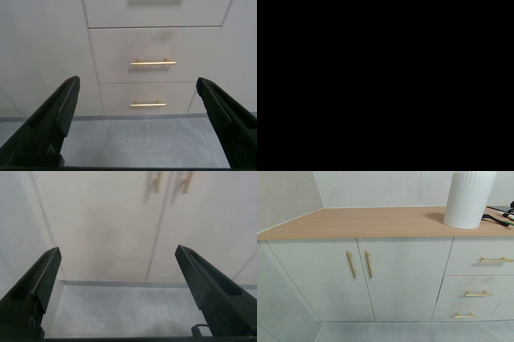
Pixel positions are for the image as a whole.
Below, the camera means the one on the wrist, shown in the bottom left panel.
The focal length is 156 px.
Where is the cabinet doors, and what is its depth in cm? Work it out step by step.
Position in the image: (113, 223)
Opposite edges: (51, 226), (156, 226)
Apparent size = 156 - 51 = 105 px
Physical size: about 36.5 cm
Distance = focal length * physical size / apparent size = 156 * 36.5 / 105 = 54.2 cm
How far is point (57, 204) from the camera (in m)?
0.487
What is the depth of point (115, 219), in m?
0.519
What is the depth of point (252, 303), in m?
0.077
